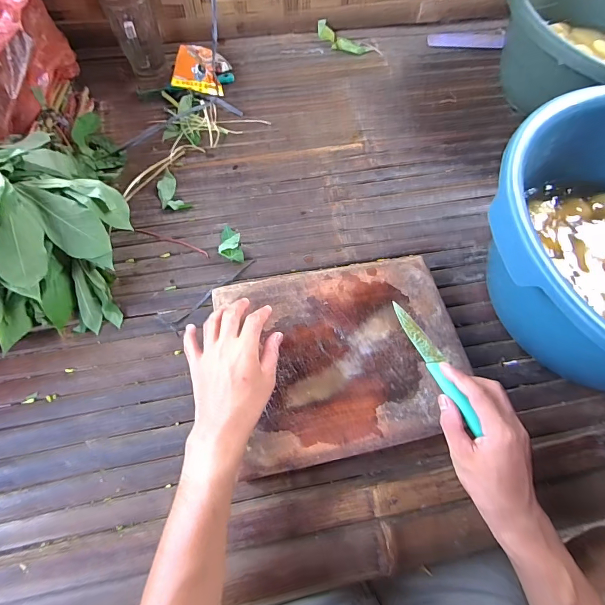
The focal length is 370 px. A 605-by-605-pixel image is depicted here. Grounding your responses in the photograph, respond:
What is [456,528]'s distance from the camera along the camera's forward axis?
398mm

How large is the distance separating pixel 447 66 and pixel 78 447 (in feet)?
2.842

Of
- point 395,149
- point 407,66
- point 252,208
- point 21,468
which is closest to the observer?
point 21,468

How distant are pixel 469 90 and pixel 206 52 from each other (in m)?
0.482

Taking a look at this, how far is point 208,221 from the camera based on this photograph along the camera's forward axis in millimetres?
553

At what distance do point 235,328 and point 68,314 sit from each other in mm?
237

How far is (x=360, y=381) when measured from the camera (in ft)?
1.442

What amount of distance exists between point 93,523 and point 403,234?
0.530 meters

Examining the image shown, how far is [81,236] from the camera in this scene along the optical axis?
44.5cm

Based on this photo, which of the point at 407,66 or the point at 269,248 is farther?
the point at 407,66

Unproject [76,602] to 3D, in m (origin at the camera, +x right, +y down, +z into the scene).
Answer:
(-0.215, 0.285, 0.353)

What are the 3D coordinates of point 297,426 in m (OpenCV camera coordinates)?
(-0.005, 0.138, 0.413)

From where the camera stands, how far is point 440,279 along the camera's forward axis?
534 mm

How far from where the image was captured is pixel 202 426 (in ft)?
1.108

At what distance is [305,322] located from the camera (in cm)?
46.3

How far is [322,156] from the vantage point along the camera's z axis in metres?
0.609

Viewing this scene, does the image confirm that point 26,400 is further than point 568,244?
No

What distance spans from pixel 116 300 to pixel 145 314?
1.75 inches

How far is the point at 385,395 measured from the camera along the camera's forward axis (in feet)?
1.413

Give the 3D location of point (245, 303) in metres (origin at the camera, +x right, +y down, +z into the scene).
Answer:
(-0.066, 0.002, 0.435)

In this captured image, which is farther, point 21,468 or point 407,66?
point 407,66

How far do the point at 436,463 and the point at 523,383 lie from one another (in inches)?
6.48

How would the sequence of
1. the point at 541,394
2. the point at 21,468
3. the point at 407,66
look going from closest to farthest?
the point at 21,468 < the point at 541,394 < the point at 407,66
